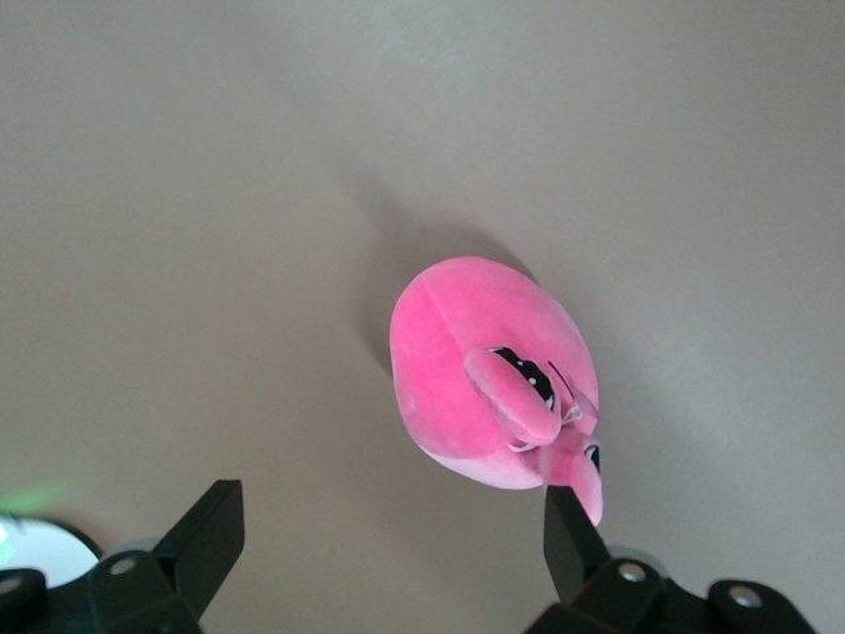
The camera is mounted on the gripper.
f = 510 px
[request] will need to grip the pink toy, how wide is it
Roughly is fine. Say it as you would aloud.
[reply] fourteen centimetres
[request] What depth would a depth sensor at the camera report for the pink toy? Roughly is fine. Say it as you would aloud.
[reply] twenty-six centimetres
